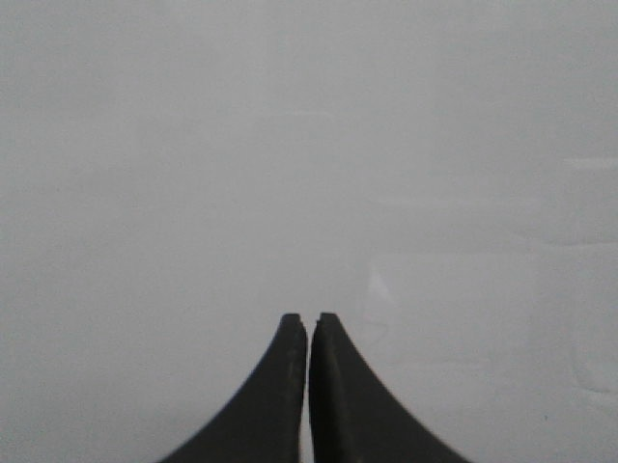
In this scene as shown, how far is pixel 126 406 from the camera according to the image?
236 millimetres

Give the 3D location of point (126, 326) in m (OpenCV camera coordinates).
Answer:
(-0.090, 0.056, 0.236)

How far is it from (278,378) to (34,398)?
0.213 m

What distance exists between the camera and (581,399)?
0.732 feet

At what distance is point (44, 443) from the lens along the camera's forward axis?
23.7 centimetres

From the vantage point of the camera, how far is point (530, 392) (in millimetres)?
224

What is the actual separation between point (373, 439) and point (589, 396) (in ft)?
0.675

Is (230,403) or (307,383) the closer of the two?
(230,403)

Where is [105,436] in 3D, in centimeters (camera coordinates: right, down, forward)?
(-10.0, 11.0, 23.5)

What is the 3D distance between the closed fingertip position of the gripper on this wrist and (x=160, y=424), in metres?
0.154

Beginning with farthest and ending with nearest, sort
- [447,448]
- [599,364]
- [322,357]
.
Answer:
[599,364] → [322,357] → [447,448]

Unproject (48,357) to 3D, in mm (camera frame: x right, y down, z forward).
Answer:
(-129, 72, 238)

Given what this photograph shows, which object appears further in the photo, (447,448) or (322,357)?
(322,357)

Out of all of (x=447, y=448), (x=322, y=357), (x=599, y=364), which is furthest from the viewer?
(x=599, y=364)

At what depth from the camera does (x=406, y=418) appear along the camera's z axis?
0.239ft

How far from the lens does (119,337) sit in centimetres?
23.6

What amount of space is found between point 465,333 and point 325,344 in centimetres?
15.3

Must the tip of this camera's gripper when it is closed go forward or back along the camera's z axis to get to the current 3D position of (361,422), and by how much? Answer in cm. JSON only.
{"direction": "back", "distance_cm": 4.7}

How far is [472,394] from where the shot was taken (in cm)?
22.4

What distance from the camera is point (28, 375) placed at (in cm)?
23.8

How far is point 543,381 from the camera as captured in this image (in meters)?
0.224

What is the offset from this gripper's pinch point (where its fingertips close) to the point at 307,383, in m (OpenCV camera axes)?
(0.000, 0.003, -0.015)

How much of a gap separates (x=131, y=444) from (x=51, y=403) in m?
0.045

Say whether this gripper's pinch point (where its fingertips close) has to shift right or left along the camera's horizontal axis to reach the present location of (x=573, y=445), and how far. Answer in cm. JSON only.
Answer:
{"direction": "right", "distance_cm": 12.5}

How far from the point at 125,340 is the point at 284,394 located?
0.603 feet

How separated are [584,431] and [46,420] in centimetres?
26.0

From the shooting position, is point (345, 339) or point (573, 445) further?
point (573, 445)
